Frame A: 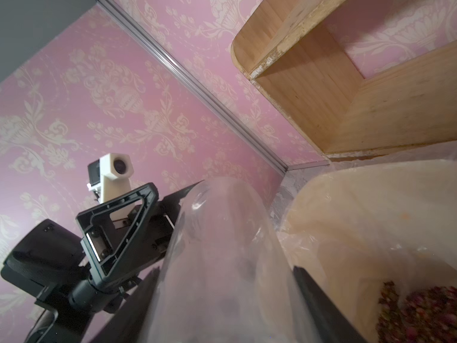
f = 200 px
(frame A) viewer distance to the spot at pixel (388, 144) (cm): 30.5
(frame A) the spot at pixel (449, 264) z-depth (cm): 29.3
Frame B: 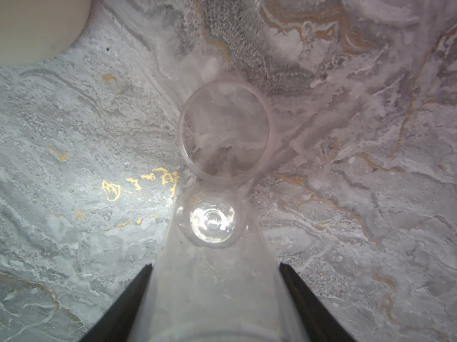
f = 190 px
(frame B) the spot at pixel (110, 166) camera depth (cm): 13.6
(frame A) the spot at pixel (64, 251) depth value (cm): 23.8
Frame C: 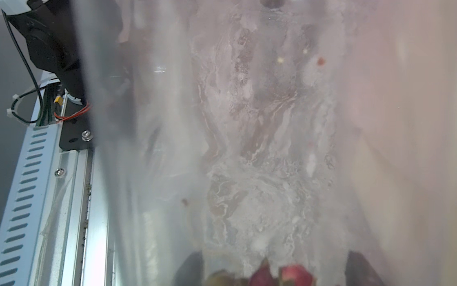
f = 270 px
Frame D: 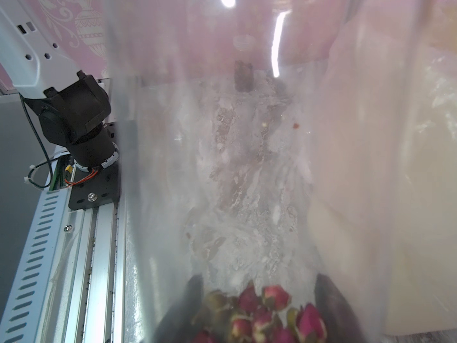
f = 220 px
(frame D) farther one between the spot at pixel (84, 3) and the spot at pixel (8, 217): spot at pixel (84, 3)
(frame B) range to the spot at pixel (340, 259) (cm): 18.5
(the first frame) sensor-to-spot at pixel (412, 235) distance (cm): 29.6
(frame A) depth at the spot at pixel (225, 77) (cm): 70.0
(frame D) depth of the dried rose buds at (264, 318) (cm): 6.7
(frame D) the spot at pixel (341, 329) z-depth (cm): 6.6
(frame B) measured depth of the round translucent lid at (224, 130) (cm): 13.8
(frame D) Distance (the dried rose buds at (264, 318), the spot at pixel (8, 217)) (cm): 47.2
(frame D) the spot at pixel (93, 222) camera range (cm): 37.4
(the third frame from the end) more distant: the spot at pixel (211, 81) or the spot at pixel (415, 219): spot at pixel (415, 219)
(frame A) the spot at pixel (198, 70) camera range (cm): 74.6
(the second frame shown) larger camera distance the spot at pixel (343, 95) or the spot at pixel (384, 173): spot at pixel (384, 173)
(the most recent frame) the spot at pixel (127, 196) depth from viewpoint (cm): 39.1
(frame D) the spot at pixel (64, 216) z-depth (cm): 37.9
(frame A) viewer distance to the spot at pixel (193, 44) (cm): 65.3
